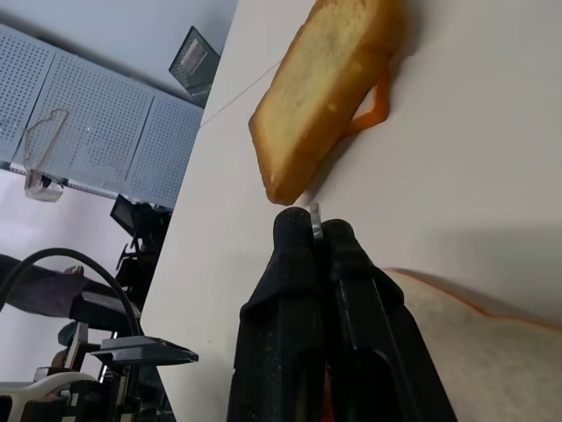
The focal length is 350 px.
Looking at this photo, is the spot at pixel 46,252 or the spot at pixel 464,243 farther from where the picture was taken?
the spot at pixel 46,252
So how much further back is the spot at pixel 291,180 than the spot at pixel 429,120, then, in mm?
about 57 millimetres
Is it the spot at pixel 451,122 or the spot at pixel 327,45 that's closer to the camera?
the spot at pixel 451,122
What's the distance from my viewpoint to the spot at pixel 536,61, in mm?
about 128 millimetres
